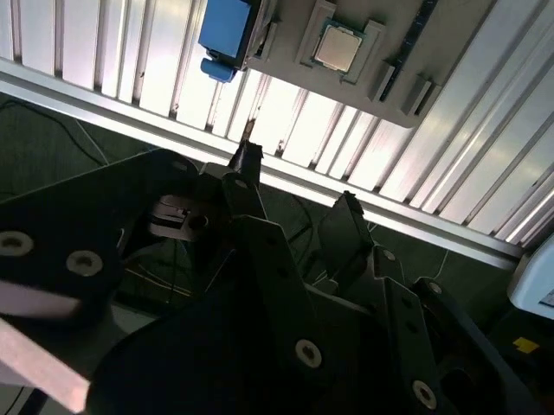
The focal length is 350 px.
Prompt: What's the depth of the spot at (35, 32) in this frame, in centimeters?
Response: I'd say 32.7 cm.

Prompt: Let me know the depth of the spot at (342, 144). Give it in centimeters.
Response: About 37.0 cm from the camera.

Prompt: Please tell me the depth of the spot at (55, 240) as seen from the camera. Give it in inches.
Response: Around 2.5 in.

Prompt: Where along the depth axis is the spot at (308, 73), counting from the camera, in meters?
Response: Somewhere near 0.322 m.

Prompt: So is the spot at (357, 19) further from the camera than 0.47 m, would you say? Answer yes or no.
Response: no

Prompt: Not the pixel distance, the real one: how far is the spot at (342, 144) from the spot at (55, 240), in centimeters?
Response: Roughly 33.4 cm.

